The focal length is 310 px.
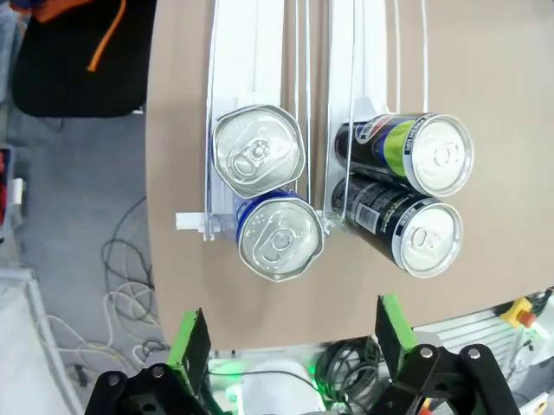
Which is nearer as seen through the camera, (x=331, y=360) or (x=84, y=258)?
(x=331, y=360)

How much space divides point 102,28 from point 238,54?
2.129 feet

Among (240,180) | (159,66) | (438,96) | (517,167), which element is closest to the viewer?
(240,180)

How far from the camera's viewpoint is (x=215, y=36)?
0.262m

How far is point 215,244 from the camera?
1.055 feet

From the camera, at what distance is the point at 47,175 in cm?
104.3

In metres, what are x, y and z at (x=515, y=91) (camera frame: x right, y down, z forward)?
(0.349, -0.199, 0.348)

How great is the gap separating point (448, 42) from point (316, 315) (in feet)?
1.263

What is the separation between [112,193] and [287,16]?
1.100m

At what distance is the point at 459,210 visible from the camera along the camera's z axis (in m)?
0.375

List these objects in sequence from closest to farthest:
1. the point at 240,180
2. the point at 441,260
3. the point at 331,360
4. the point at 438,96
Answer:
the point at 240,180
the point at 441,260
the point at 438,96
the point at 331,360

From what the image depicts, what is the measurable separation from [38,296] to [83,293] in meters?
0.268

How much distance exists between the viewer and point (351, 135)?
0.263 metres

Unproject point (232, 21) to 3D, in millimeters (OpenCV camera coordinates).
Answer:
(-50, -199, 260)

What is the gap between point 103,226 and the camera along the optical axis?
1.144 m

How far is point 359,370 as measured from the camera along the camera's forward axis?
556mm

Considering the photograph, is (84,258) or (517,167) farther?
(84,258)

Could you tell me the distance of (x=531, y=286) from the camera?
46.3 cm

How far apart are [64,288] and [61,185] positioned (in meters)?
0.469

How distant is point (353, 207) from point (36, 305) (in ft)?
5.137

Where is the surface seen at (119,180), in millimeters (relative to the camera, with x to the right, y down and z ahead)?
(-648, -173, 1119)

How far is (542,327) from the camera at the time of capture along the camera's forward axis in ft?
2.119

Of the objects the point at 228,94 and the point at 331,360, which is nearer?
the point at 228,94
